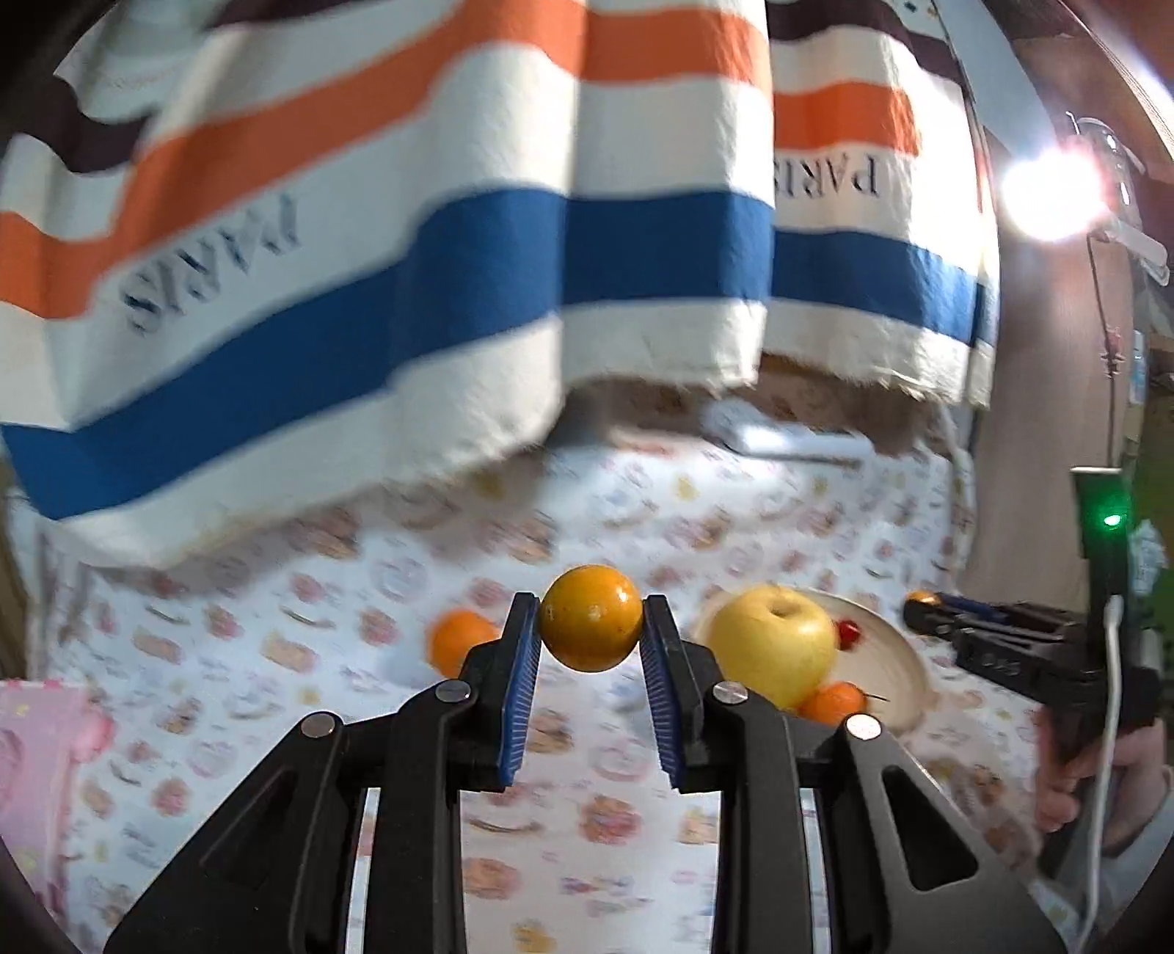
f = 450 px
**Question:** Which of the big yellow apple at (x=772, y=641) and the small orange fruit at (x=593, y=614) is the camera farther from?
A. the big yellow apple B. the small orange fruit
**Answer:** A. the big yellow apple

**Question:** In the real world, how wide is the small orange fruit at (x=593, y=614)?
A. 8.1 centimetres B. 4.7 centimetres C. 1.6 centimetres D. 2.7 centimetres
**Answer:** D. 2.7 centimetres

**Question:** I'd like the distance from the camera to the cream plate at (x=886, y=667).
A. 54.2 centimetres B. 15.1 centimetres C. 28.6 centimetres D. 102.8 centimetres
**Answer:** C. 28.6 centimetres

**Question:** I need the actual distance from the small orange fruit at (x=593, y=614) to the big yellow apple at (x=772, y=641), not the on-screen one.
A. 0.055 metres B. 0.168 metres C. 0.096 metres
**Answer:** B. 0.168 metres

